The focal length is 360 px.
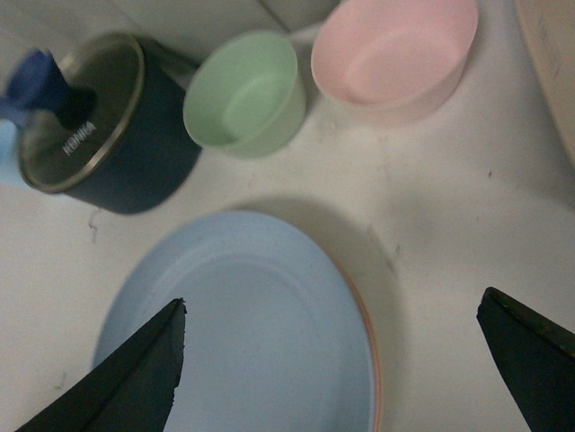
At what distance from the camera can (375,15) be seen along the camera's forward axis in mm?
290

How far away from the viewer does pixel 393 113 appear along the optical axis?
25.5 cm

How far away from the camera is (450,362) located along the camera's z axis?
213mm

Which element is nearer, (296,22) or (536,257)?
(536,257)

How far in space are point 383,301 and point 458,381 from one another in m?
0.06

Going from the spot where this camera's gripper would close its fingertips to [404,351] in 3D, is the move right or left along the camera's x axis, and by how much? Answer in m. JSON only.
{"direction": "right", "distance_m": 0.066}

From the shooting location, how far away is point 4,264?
1.576 feet

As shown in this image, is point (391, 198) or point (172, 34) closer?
point (391, 198)

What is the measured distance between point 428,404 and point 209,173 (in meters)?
0.27

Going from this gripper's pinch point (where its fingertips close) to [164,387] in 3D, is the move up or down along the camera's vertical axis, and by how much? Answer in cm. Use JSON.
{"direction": "down", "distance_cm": 1.9}

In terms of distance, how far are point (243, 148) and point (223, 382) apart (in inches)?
7.25

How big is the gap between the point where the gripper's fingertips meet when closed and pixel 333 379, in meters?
0.15

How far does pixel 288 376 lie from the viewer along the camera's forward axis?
9.69 inches

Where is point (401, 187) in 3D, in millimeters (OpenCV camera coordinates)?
(83, -24, 262)

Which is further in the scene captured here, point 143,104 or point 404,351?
point 143,104

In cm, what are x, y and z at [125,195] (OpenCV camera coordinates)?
(-15.4, -2.3, 33.7)

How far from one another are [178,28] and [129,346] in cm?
33.8

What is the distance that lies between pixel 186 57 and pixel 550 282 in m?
0.37

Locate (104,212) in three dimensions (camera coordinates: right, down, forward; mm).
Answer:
(-213, -9, 413)

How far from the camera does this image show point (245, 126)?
34.2 cm

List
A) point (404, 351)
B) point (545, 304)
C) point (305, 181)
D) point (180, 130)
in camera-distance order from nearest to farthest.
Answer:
point (545, 304) → point (404, 351) → point (305, 181) → point (180, 130)

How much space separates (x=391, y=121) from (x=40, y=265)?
441mm

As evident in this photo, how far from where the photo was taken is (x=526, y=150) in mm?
231

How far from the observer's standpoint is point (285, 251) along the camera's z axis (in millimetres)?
264

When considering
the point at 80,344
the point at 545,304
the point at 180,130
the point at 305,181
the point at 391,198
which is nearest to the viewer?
the point at 545,304

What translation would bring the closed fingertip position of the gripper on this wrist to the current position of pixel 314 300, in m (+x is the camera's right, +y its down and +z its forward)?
(0.010, 0.033, 0.149)

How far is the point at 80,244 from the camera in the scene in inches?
16.37
